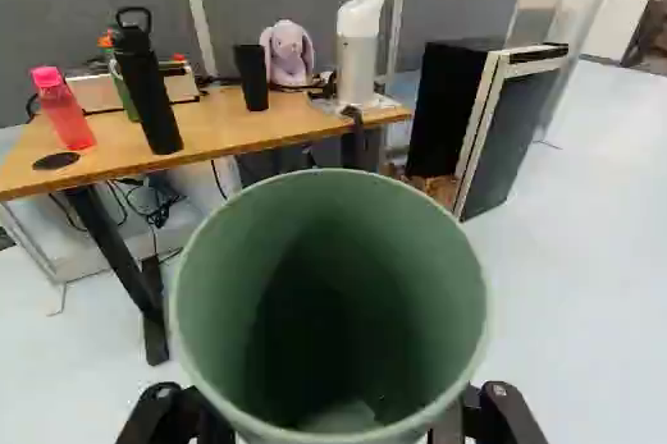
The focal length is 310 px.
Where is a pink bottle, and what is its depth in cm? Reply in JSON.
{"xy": [67, 115], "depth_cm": 66.3}
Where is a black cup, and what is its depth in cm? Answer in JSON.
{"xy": [251, 77], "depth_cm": 88.1}
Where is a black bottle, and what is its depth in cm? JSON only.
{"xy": [145, 91], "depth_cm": 60.8}
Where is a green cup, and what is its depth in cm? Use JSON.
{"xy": [330, 314], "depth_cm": 16.1}
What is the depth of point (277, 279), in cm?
13.3
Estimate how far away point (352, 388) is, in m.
0.201
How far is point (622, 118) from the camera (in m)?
3.046
